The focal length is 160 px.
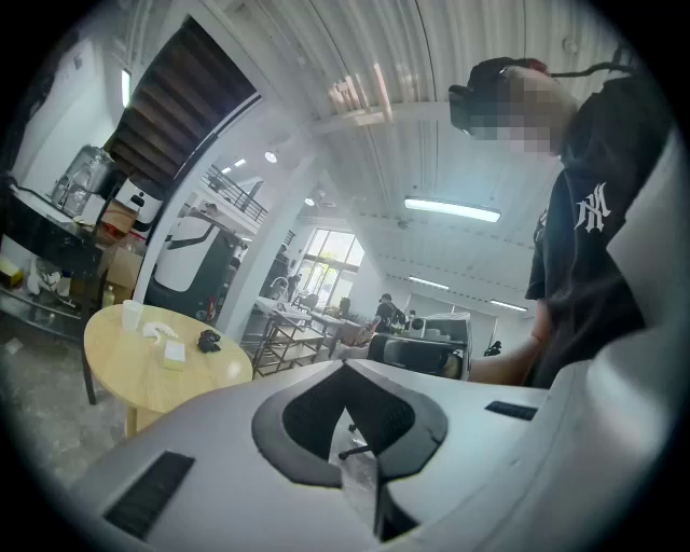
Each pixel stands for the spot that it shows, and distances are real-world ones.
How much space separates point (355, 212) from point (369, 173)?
97.0cm

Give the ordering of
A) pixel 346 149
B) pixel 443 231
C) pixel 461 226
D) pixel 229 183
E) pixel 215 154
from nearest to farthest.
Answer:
1. pixel 215 154
2. pixel 346 149
3. pixel 461 226
4. pixel 443 231
5. pixel 229 183

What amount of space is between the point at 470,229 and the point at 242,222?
7.322 meters

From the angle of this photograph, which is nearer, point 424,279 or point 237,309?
point 237,309

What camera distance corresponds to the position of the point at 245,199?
19.028 ft

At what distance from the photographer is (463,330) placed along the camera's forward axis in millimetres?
181

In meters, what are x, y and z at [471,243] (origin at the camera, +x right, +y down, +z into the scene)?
(2.274, -0.600, 2.493)

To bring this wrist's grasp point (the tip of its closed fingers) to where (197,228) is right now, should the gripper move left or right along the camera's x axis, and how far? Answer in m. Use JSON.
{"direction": "left", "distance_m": 1.464}

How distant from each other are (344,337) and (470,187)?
384.8cm

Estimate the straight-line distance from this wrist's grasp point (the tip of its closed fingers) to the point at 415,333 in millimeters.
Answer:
150

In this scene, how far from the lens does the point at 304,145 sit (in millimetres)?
1607

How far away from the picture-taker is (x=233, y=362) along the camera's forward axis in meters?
0.510

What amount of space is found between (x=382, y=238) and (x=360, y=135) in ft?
8.135

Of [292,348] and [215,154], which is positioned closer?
[215,154]

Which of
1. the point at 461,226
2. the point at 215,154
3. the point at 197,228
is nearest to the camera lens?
the point at 215,154

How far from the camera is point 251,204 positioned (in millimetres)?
6030

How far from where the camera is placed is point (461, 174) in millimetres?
1462

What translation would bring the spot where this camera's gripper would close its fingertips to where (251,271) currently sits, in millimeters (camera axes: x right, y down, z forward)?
(-923, -103, 1350)

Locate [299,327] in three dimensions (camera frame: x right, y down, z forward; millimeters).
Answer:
(-391, 429, 1308)

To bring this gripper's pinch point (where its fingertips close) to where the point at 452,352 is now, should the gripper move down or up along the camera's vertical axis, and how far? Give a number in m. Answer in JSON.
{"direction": "down", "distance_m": 0.036}

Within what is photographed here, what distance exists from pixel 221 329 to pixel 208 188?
5.938 meters

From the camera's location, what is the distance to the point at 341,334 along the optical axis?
144.47 inches

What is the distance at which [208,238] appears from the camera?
1.357 metres

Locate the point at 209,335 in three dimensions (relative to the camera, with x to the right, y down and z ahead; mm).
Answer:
(-533, 234, 509)

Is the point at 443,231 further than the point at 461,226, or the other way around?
the point at 443,231

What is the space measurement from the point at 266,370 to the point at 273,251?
126.0 centimetres

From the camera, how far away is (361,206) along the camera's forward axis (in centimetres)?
291.2
